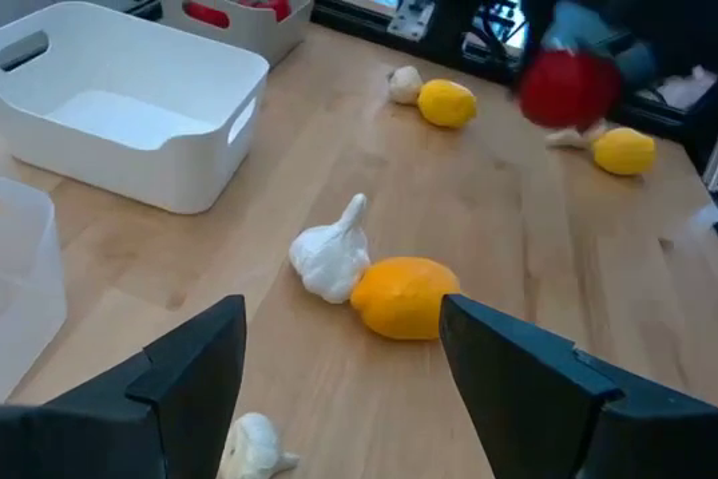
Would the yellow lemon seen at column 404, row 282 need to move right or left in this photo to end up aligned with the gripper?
left
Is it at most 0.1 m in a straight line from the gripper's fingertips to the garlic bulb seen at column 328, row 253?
no
